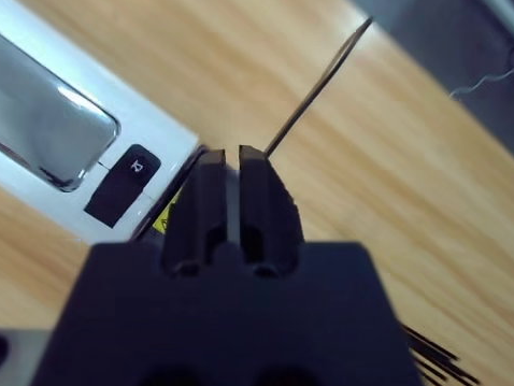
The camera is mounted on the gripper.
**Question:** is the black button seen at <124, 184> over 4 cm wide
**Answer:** No.

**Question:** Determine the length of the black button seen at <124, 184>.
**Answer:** 47 mm.

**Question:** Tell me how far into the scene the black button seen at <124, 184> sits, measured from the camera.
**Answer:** 179 mm.

